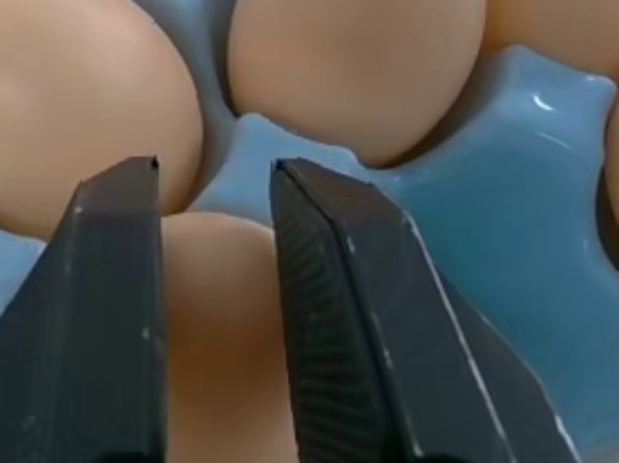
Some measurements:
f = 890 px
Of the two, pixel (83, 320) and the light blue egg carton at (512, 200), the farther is the light blue egg carton at (512, 200).
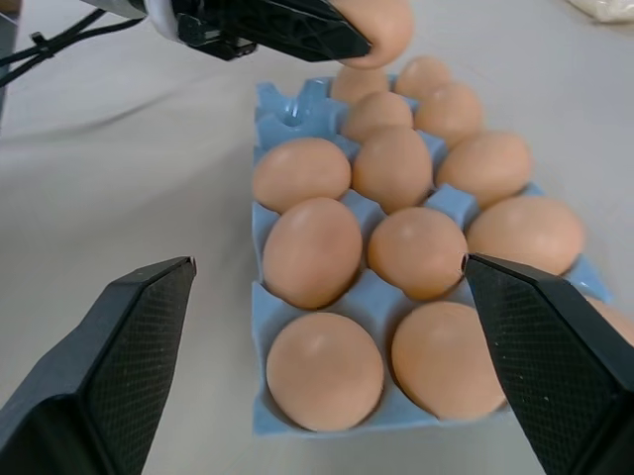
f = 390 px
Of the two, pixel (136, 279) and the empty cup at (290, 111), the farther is the empty cup at (290, 111).
